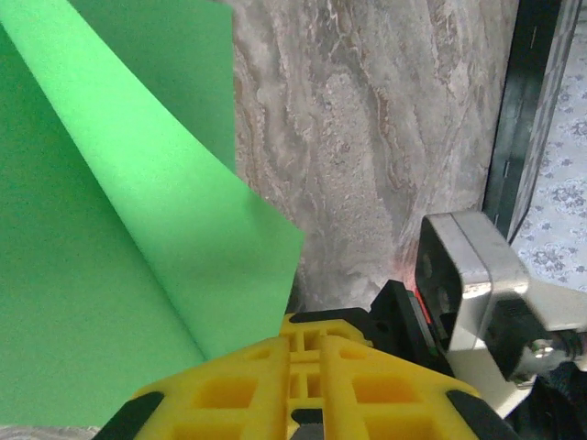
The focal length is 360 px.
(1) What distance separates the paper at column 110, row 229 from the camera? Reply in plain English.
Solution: The paper at column 110, row 229 has a depth from the camera of 10.9cm.
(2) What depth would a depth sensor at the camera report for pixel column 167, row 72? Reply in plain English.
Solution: The estimated depth of pixel column 167, row 72 from the camera is 11.0cm.
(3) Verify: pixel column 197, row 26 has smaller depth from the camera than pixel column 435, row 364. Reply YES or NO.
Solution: YES.
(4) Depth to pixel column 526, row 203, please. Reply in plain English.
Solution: Seen from the camera, pixel column 526, row 203 lies at a depth of 59.8cm.
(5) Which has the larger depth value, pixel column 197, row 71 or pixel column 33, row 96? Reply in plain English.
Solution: Between pixel column 197, row 71 and pixel column 33, row 96, the more distant from the lens is pixel column 197, row 71.
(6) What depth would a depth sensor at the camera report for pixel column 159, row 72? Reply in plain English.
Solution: Seen from the camera, pixel column 159, row 72 lies at a depth of 10.8cm.
